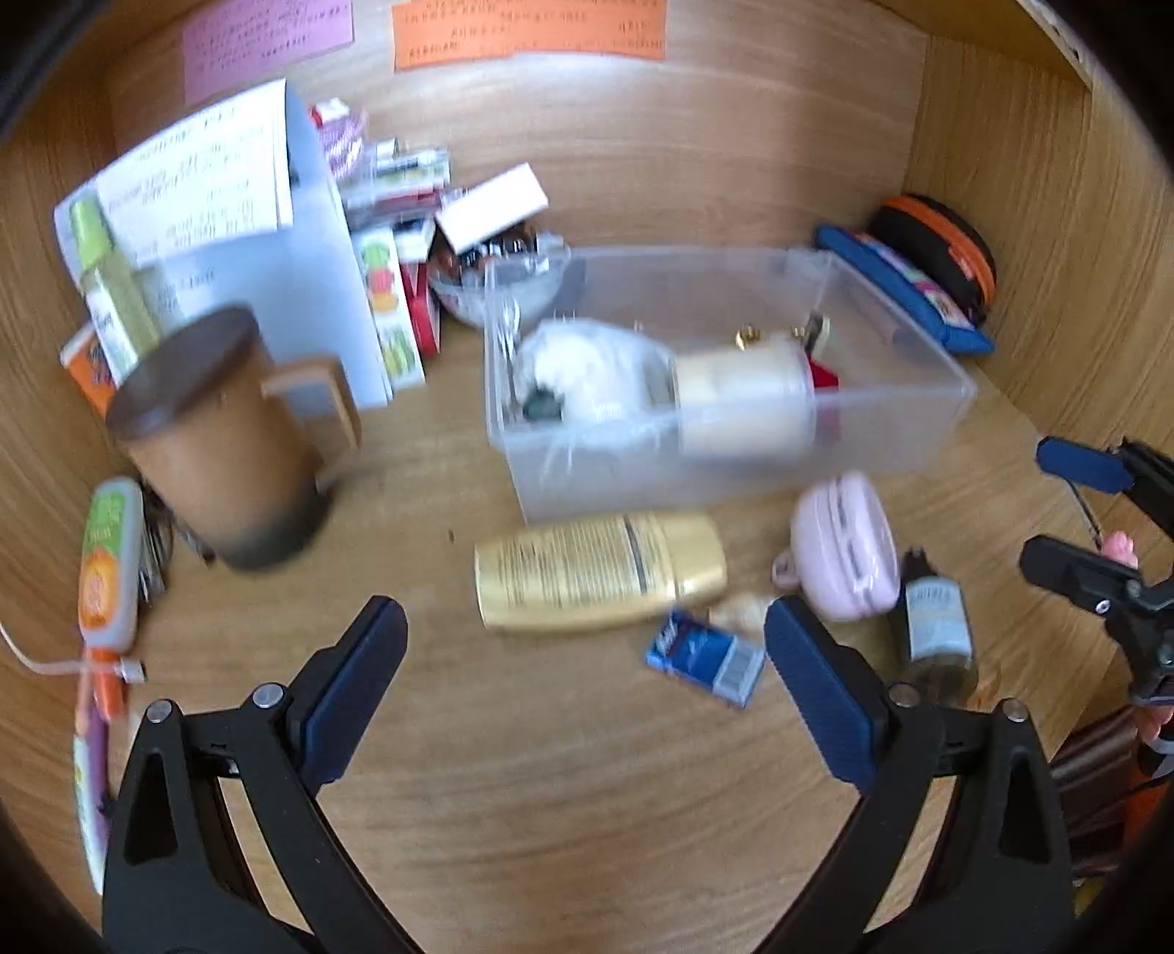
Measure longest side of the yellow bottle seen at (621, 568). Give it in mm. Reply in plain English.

The overall length of the yellow bottle seen at (621, 568) works out to 101 mm.

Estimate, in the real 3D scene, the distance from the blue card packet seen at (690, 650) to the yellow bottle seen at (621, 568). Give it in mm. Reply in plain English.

Going straight from the blue card packet seen at (690, 650) to the yellow bottle seen at (621, 568) covers 45 mm.

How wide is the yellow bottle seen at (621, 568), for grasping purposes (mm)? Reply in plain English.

The breadth of the yellow bottle seen at (621, 568) is about 46 mm.

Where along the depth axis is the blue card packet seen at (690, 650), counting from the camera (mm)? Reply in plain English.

The z-distance from the camera to the blue card packet seen at (690, 650) is 169 mm.

